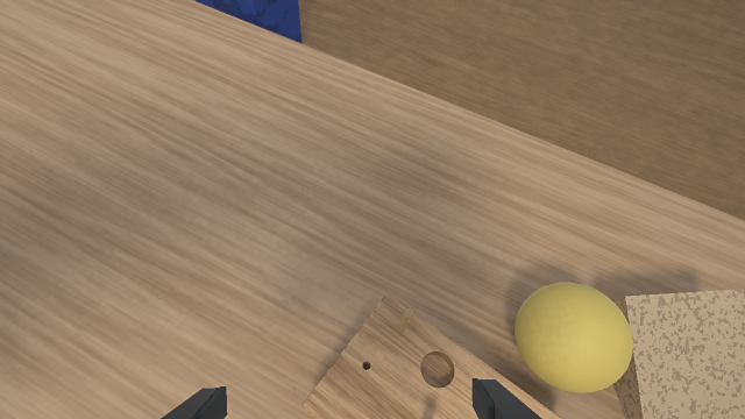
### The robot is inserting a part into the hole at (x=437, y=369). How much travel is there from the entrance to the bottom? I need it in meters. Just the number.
0.008

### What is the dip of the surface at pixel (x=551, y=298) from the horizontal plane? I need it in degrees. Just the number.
51

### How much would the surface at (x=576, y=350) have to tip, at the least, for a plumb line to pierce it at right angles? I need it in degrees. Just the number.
38

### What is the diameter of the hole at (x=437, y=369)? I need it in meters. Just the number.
0.017

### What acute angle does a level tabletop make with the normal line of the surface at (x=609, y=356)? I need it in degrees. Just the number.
55

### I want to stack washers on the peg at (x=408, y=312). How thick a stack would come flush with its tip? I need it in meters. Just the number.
0.028

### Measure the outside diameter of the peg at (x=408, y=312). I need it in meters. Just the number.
0.004

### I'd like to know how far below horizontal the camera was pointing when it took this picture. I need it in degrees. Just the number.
58

